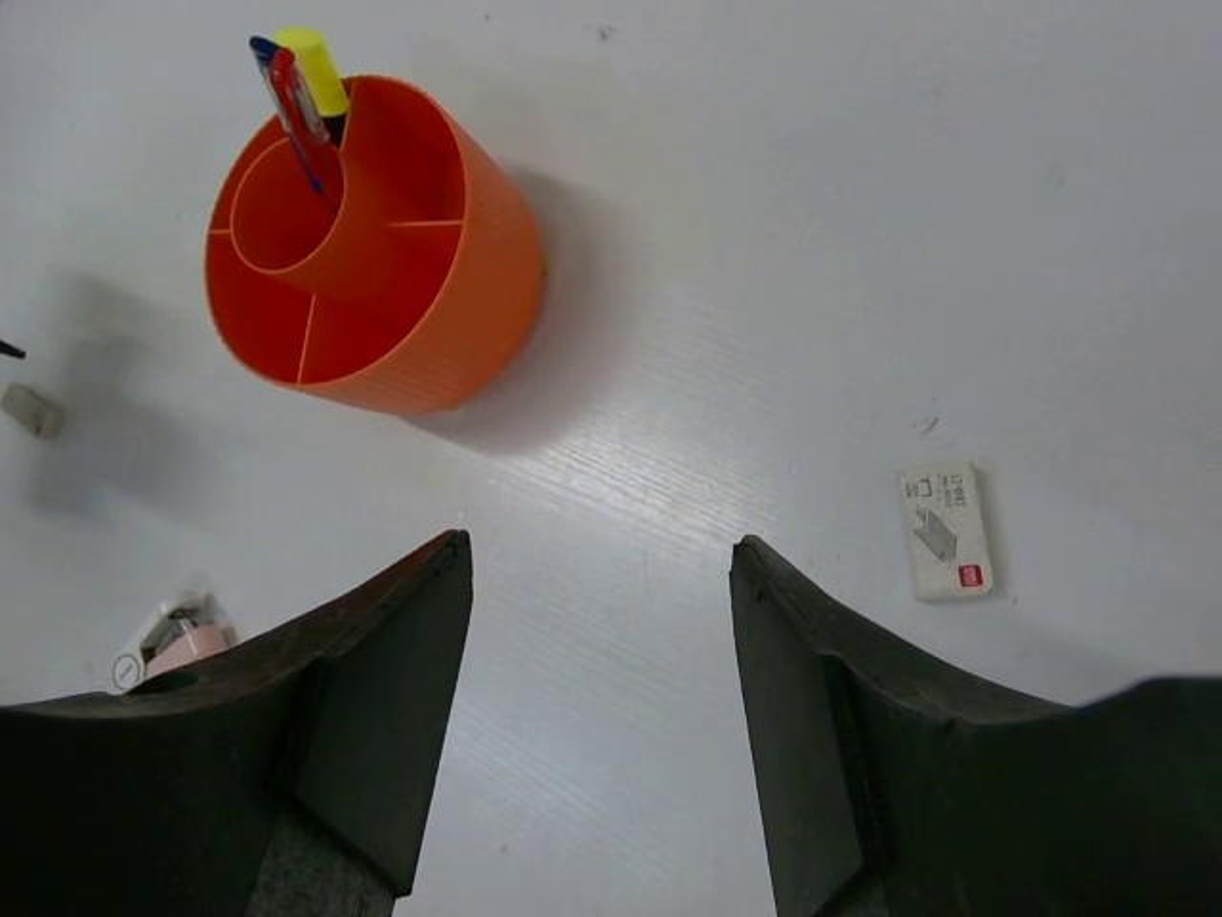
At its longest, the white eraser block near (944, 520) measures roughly 55 mm.
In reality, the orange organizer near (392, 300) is 163 mm wide.
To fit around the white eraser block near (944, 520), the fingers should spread 30 mm.
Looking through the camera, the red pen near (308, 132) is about 297 mm away.
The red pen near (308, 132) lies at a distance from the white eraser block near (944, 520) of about 301 mm.
